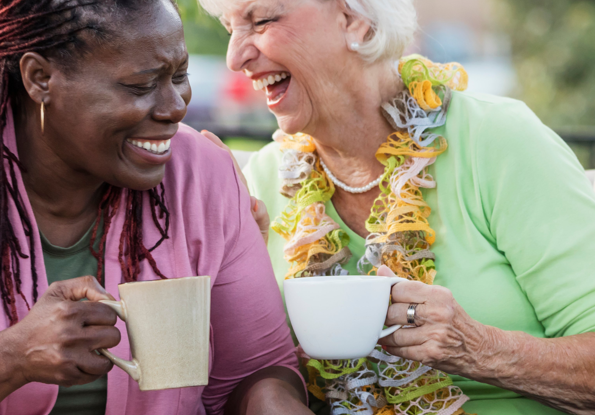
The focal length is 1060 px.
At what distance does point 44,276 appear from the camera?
199cm

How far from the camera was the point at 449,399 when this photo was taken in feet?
7.40

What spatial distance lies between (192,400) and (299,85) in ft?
2.45

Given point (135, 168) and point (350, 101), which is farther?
point (350, 101)

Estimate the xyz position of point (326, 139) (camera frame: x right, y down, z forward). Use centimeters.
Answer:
(7, -16, 247)

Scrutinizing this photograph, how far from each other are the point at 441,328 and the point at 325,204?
24.5 inches

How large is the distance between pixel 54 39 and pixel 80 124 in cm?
17

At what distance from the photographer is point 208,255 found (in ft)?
7.00

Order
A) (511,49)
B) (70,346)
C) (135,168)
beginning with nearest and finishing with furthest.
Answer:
(70,346), (135,168), (511,49)

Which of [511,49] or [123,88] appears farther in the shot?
[511,49]

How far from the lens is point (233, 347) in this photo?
216 cm

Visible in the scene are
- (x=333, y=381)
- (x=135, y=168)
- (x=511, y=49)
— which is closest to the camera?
(x=135, y=168)

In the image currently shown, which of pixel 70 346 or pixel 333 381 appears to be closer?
pixel 70 346

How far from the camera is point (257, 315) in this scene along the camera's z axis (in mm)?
2151

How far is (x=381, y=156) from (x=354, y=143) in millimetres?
101

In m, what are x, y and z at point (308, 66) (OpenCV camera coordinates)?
(0.02, -0.31, 2.36)

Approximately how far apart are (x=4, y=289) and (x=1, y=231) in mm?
110

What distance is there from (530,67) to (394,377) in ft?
43.3

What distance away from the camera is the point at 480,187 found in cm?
230

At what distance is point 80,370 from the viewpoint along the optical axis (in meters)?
1.69

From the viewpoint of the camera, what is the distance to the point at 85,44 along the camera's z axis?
1.93 m

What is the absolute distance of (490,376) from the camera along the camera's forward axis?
2.09 meters

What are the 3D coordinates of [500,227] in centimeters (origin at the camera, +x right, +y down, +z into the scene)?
(43, 4, 226)
